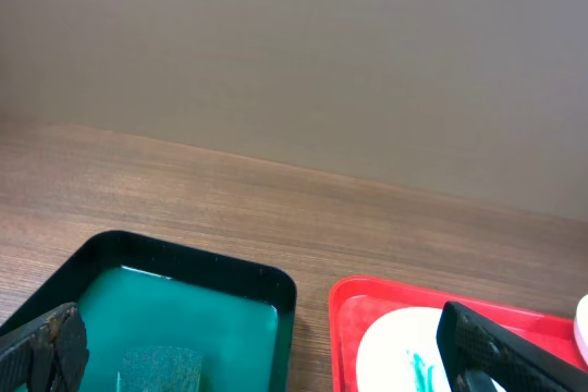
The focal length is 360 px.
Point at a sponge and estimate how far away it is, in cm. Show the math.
Location: (161, 368)
Edges: (120, 369), (200, 369)
Size in the image = 200 - 120 = 80 px
Physical size ≈ 5.1 cm
Distance from the camera = focal length · physical size / size in the image = 360 · 5.1 / 80 = 22.9 cm
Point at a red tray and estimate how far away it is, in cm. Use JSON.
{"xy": [350, 328], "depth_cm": 32.0}
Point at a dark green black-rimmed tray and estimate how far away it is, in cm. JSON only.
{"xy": [187, 294], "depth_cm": 32.2}
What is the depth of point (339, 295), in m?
0.34
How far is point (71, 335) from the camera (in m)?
0.09
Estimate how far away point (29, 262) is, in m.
0.33
